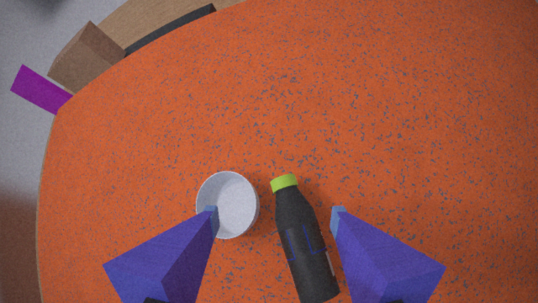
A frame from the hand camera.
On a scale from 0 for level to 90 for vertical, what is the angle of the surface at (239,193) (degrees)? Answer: 0
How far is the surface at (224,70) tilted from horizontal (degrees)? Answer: 0
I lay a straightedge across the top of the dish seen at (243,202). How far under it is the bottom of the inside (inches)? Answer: 0.9
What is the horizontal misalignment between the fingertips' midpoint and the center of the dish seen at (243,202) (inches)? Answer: 3.4
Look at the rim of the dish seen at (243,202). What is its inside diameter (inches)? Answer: 3.2
